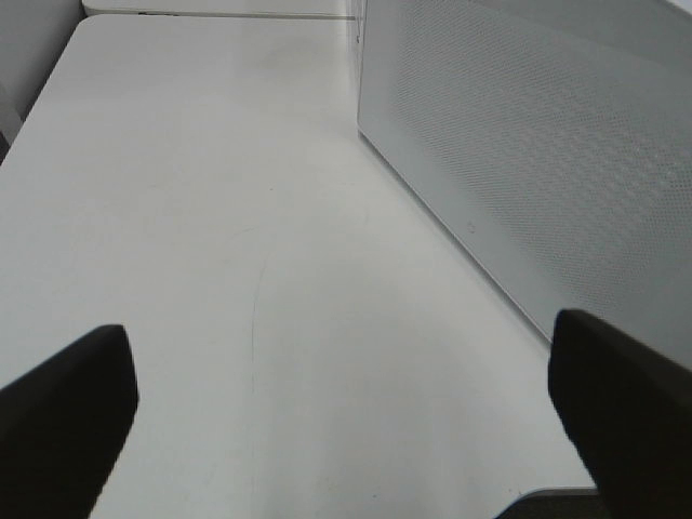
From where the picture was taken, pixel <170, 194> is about 49.3 centimeters away.
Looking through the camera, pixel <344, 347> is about 39.5 centimeters away.
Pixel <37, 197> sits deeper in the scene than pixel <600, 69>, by 20.7 centimeters.
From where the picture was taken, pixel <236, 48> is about 65.7 centimeters away.
